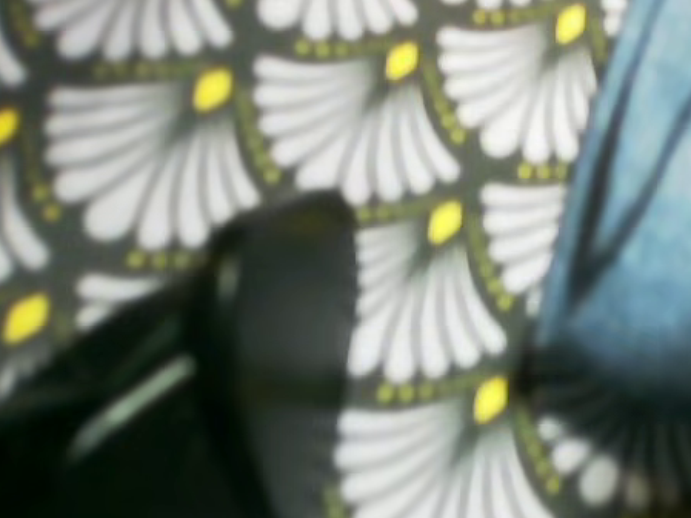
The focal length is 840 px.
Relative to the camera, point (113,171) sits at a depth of 0.13 meters.
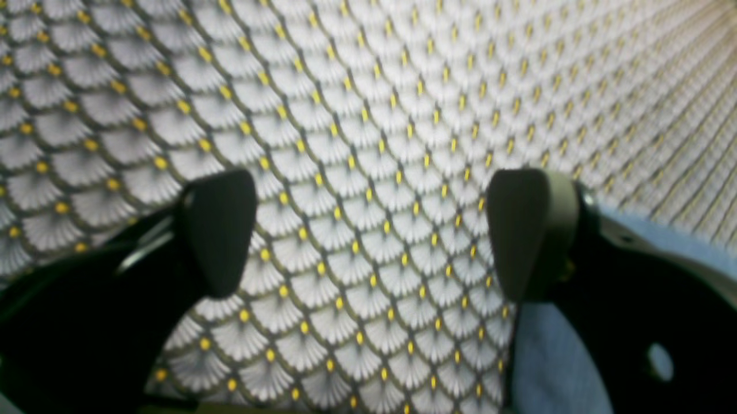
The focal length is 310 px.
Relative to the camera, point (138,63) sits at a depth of 0.20 meters.
